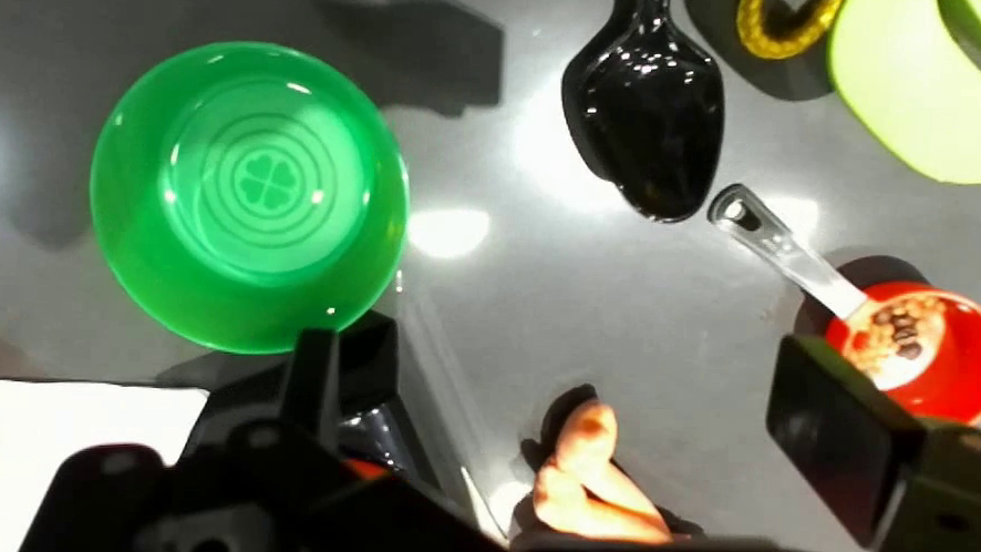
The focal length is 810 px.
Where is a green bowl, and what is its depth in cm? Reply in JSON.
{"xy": [249, 185], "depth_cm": 34.1}
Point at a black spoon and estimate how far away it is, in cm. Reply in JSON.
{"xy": [643, 89], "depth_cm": 32.0}
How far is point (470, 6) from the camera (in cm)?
32.5
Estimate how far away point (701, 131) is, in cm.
31.8
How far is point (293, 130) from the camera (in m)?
0.333
